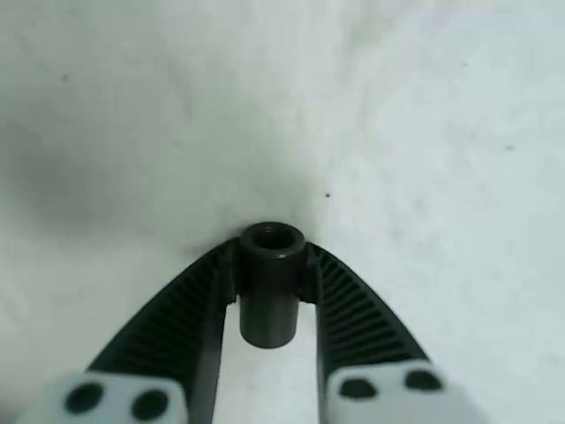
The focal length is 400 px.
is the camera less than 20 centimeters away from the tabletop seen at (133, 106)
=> Yes.
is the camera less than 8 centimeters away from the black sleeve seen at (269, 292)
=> No.
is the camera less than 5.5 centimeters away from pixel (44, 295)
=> No.
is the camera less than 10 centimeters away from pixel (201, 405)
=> Yes.
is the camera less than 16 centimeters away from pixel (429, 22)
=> Yes.
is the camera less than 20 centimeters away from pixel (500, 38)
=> Yes.
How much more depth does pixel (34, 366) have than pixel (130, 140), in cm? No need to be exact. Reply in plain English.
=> The front-to-back separation from pixel (130, 140) back to pixel (34, 366) is 4 centimeters.
